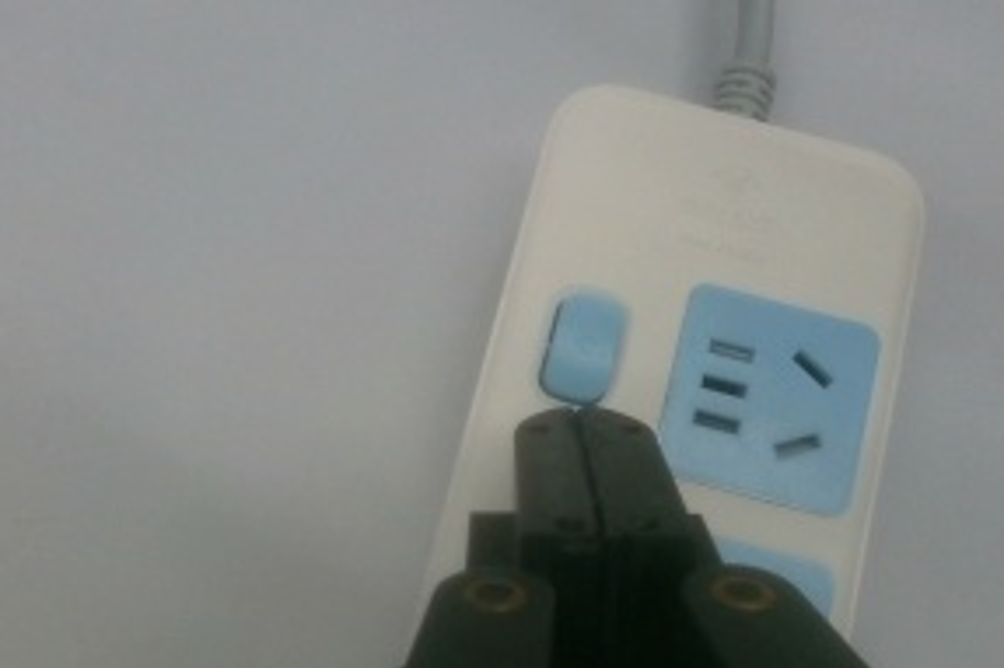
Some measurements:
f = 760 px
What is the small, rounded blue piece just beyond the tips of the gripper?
A rocker switch
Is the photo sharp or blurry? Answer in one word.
Blurry
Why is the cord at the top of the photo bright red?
The cord isn't red; it is grey.
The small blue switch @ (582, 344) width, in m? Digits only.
0.013
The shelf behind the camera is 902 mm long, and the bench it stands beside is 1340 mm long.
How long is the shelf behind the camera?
902 mm
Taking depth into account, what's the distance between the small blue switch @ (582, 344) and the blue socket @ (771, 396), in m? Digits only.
0.033
